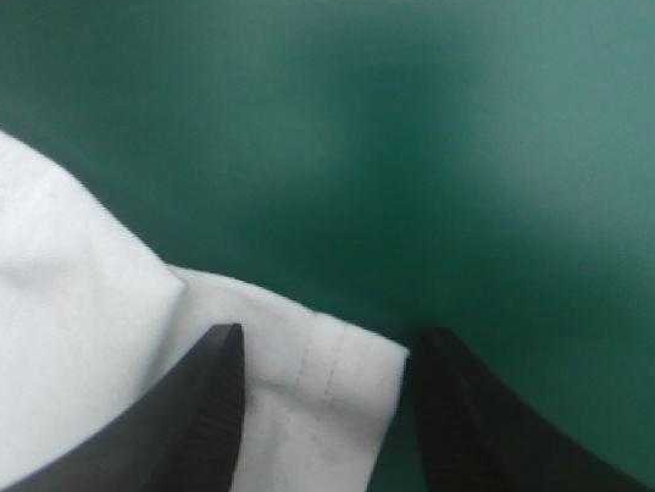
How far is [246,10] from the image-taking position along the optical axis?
0.115 metres

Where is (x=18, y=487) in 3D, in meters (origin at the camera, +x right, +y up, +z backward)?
(-0.034, -0.026, -0.068)

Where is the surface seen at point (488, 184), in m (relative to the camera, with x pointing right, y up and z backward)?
(0.032, 0.012, -0.118)

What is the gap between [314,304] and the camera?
130 mm

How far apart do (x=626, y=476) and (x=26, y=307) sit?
116 mm

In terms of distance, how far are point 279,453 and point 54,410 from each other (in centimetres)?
5.0

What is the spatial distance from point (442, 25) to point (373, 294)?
0.182 feet

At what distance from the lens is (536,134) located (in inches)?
4.50

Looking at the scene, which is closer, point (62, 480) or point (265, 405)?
point (62, 480)

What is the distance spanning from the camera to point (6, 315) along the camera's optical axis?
0.132m

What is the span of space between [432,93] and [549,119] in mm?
22

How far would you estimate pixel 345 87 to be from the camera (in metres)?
0.116

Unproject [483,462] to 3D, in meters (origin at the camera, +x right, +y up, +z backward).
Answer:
(0.020, -0.028, -0.080)

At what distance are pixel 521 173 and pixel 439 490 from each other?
59 millimetres

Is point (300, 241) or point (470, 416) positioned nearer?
point (470, 416)

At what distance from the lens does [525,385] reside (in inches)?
5.07

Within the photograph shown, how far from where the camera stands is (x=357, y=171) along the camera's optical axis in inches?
4.75

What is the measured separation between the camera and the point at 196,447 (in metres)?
0.087

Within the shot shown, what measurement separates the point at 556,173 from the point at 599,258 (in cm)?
1.9

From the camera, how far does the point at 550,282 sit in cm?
12.2
